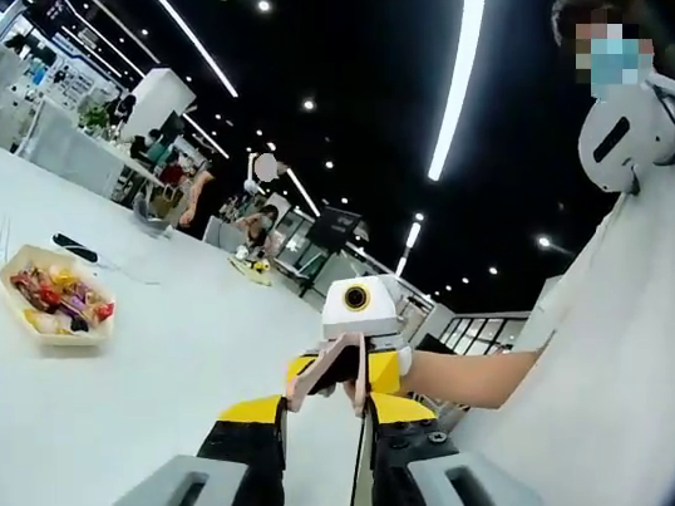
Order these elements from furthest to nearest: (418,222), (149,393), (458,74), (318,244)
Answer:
(418,222) > (318,244) > (458,74) > (149,393)

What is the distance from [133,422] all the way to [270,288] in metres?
1.377

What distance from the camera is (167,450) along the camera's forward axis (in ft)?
0.606

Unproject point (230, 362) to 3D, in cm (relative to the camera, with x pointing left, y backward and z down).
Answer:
(21.8, -47.9, 22.2)

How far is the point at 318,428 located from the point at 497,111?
2.666 meters

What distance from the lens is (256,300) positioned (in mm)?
1067

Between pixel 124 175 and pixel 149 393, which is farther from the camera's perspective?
pixel 124 175

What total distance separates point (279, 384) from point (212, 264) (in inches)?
29.80

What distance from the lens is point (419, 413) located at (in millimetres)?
78

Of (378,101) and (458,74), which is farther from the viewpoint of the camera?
(378,101)

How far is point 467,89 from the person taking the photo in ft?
5.196

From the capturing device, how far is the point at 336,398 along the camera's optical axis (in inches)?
25.85

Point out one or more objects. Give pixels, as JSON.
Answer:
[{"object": "pale boat-shaped container", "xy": [23, 291]}, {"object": "white table", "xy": [102, 414]}]

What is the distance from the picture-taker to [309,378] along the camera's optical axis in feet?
0.471

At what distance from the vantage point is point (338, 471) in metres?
0.339

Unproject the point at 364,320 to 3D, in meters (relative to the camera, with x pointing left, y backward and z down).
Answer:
(-0.027, -0.257, 0.067)

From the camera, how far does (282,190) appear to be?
602.8 cm

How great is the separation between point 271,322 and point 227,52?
14.130 ft
